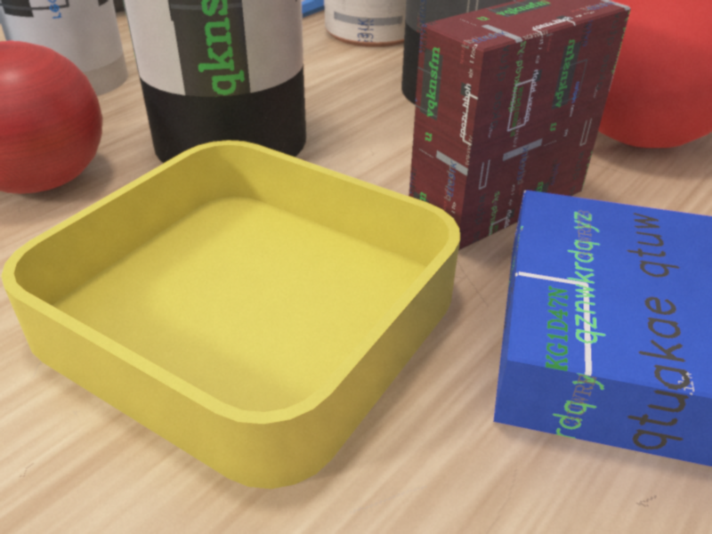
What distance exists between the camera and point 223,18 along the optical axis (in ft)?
0.841

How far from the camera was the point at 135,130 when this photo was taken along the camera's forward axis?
0.336 meters

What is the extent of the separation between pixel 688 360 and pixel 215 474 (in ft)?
0.434

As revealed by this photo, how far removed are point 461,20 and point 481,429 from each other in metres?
0.139

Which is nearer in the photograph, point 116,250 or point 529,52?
point 529,52

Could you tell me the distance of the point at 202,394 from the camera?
0.165m

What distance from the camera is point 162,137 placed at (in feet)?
0.979

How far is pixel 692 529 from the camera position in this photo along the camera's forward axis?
16.8cm

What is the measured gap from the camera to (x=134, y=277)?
9.44 inches

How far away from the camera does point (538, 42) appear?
22.2 cm

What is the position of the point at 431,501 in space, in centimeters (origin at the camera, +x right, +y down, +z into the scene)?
(2.0, 6.2, 17.4)

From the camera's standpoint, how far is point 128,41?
435 mm

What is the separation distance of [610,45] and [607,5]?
0.57 inches

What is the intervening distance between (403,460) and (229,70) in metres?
0.173

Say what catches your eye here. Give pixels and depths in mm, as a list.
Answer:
- tray (238,303): 229 mm

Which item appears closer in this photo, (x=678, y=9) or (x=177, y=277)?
(x=177, y=277)

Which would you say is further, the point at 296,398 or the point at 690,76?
the point at 690,76

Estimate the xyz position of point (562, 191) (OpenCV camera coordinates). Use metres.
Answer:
(0.089, -0.033, 0.284)
